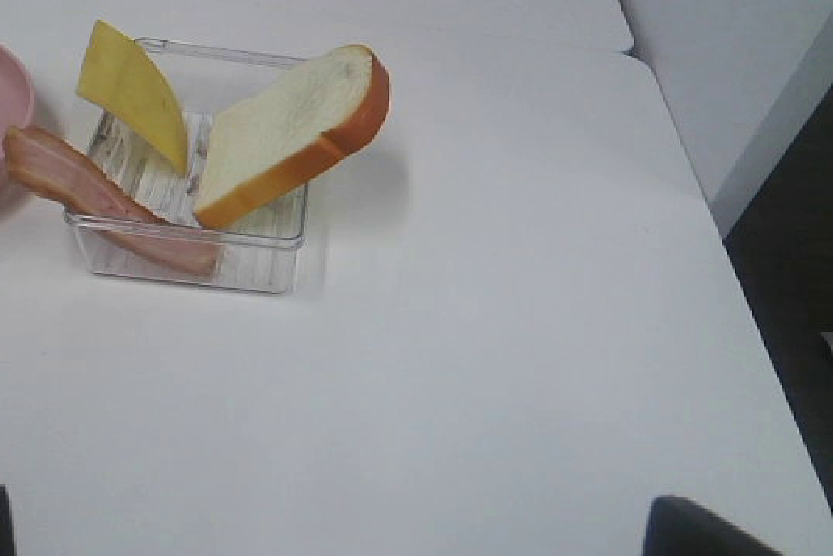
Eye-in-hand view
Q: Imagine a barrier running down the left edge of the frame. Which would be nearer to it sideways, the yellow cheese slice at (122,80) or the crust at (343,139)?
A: the yellow cheese slice
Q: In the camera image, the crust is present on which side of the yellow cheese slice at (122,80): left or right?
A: right
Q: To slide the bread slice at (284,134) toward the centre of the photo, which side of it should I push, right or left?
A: left
